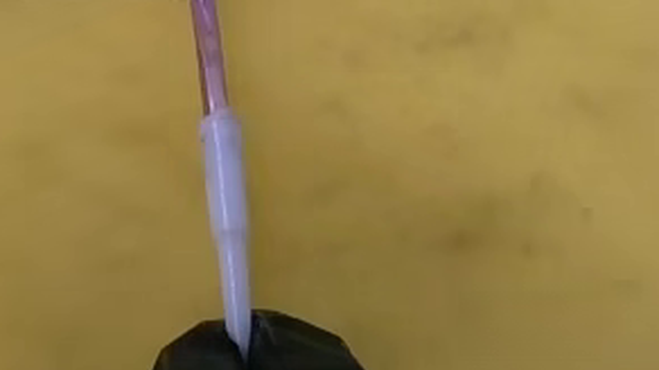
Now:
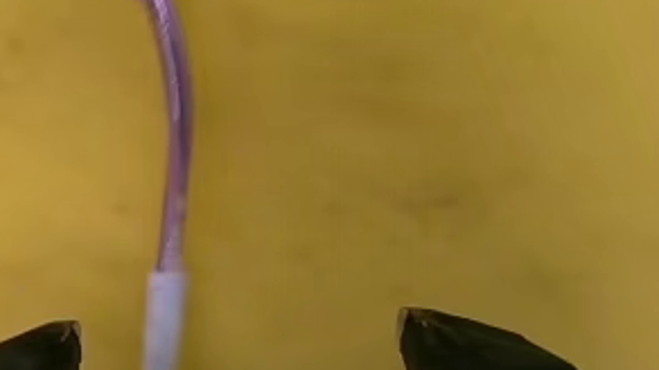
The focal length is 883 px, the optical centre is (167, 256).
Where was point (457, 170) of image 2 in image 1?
[464, 9]
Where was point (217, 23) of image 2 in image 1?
out of view
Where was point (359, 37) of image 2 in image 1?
out of view
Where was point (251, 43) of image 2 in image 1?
out of view
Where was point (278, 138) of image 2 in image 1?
out of view
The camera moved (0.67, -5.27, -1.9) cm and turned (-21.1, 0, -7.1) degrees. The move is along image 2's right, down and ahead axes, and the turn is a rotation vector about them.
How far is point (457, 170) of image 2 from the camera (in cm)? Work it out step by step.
Match in image 1: (464, 9)
Lens distortion: small
With the camera's turn undone = (464, 9) rotated by (21.1, 0, 7.1) degrees = (577, -351)
Shift in y = -351 − 170 = -521 px
Pixels from centre = -351 − 256 = -607 px
Depth = (focal length × move down − pixels from centre × move ahead) / shift = (883 × (-5.27) − (-607) × (-1.9)) / (-521) = (-4653.41 − 1153.3) / (-521) = -5806.71 / (-521) = 11.1 cm
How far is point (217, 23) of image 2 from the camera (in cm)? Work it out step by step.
Match in image 1: out of view, so can't triangulate
Depth ≈ 10.6 cm
